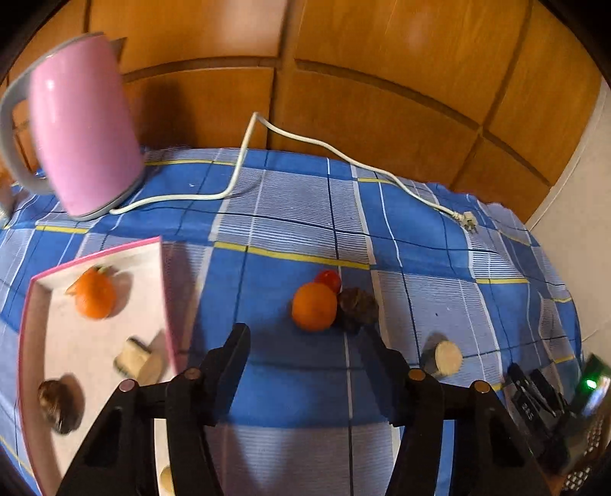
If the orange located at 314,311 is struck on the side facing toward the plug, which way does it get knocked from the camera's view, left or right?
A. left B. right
A
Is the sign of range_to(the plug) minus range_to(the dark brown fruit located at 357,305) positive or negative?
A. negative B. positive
B
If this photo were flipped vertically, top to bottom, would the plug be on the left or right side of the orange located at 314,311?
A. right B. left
A
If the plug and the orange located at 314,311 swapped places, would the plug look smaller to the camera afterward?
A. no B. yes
A
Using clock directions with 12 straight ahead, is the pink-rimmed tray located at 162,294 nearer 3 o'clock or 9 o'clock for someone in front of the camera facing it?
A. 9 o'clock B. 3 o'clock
B
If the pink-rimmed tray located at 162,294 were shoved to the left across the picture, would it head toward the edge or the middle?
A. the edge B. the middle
A
